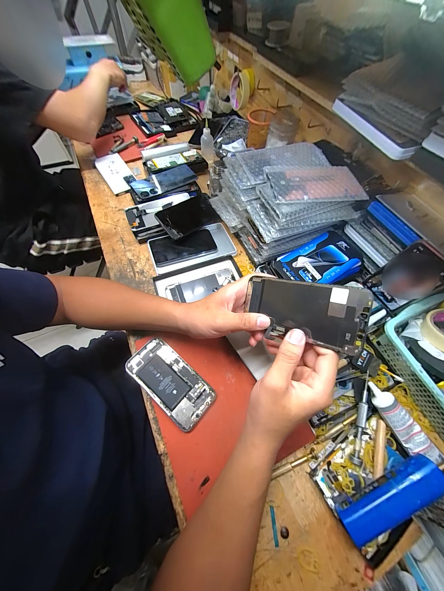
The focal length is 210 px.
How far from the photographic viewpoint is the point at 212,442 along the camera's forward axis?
0.297 m

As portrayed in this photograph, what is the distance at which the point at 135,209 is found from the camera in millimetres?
472

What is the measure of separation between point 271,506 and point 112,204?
66.1 centimetres

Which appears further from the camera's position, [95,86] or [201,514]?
[95,86]

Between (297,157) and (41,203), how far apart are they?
713 millimetres

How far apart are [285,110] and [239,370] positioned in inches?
25.93

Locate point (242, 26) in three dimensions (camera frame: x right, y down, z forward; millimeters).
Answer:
(54, -703, 537)

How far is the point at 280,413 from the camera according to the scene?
8.19 inches

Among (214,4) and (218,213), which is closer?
(218,213)

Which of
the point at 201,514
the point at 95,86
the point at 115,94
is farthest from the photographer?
the point at 115,94

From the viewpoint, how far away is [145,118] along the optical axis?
2.266ft

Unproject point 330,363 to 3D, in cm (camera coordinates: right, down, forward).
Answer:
(11.3, 7.2, 21.6)

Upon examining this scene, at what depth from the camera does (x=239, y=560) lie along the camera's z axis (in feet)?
0.636

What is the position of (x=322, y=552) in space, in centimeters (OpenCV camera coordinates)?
(12.4, 31.7, 25.4)

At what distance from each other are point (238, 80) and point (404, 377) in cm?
89.3

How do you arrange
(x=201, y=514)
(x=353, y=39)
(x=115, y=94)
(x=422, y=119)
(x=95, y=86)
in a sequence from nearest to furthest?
1. (x=201, y=514)
2. (x=422, y=119)
3. (x=353, y=39)
4. (x=95, y=86)
5. (x=115, y=94)

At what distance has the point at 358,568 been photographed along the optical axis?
24.9 centimetres

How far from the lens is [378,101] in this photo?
1.045ft

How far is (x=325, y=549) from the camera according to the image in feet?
0.839

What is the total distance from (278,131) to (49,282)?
62.1cm

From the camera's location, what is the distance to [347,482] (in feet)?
0.922

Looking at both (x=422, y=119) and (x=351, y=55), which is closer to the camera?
(x=422, y=119)

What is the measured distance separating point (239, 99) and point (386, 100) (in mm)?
568
